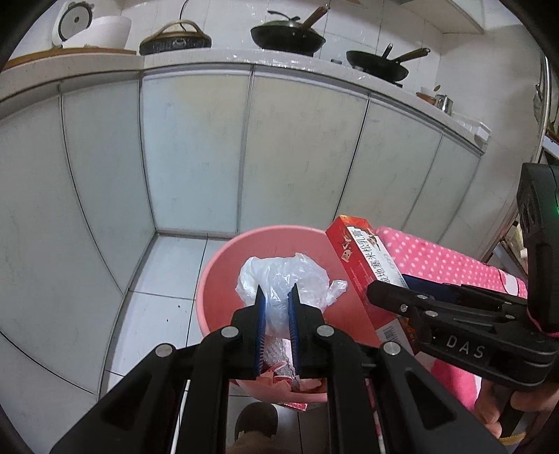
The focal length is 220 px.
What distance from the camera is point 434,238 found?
1.03m

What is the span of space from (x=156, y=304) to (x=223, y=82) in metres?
0.77

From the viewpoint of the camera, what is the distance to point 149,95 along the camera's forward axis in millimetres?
501

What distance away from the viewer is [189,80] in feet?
1.64

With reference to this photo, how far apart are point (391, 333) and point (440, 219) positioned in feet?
3.80

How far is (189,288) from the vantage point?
0.72 metres

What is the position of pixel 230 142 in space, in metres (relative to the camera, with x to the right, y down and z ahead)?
(-0.159, -0.316, 0.658)

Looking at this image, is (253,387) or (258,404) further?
(258,404)

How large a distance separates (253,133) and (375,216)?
0.63 metres

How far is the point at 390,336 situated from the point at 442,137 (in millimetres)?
949

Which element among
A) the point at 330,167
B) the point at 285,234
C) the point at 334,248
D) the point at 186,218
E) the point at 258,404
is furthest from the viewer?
the point at 186,218

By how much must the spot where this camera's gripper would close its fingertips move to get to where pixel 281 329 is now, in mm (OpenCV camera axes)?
(2, 19, -13)

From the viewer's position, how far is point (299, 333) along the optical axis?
0.259 ft

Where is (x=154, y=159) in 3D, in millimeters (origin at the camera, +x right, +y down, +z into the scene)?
(-449, -283, 656)

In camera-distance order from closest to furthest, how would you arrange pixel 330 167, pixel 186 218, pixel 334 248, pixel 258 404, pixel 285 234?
pixel 334 248
pixel 285 234
pixel 258 404
pixel 330 167
pixel 186 218

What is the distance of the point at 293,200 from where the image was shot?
2.704 feet

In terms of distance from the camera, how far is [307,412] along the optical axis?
46.3 cm

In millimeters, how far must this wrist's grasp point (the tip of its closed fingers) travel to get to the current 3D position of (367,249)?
88

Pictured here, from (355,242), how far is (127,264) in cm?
74.6

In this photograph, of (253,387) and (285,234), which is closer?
(253,387)

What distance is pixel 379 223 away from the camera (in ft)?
3.04

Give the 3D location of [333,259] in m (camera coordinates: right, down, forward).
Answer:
(0.077, 0.031, 0.296)

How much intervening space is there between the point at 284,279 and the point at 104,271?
24.18 inches

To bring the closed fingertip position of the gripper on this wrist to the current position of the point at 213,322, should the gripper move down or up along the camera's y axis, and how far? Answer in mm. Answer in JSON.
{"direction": "down", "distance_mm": 50}

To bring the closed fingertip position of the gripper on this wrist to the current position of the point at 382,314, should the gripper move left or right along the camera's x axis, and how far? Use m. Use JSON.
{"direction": "right", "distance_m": 0.080}

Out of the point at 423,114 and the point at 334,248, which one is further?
the point at 423,114

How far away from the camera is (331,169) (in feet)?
2.45
